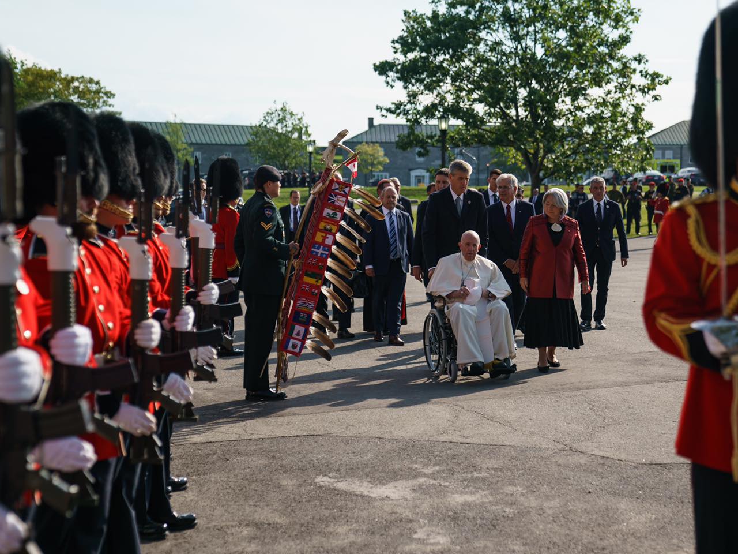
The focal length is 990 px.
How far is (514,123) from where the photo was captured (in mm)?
38062

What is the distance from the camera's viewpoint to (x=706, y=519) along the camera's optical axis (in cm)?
305

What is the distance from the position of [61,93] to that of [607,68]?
2534 cm

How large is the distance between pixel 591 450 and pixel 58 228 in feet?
14.1

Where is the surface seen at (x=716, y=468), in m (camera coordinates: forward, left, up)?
(3.02, -1.06, -0.59)

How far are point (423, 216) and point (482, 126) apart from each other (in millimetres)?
28257

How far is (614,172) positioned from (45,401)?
41808 mm

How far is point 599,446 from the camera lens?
6484 millimetres

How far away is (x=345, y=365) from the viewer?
10023mm

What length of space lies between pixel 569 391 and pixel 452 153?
4845cm

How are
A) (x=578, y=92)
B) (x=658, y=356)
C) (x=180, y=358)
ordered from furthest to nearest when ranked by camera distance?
(x=578, y=92)
(x=658, y=356)
(x=180, y=358)

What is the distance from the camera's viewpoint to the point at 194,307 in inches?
210

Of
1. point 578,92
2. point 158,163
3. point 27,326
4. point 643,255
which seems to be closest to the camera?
point 27,326

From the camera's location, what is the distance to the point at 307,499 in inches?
216

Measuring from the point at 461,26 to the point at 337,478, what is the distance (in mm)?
34382

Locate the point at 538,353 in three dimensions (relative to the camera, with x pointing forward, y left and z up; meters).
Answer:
(10.43, -1.79, -0.81)

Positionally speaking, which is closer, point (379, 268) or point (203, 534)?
point (203, 534)

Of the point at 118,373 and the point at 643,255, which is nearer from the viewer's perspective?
the point at 118,373

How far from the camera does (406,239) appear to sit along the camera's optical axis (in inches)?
476

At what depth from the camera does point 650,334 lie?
3.10 m

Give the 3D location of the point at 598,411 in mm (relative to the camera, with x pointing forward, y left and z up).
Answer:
(7535, -1748, -1027)

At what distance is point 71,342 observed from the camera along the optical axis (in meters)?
2.93
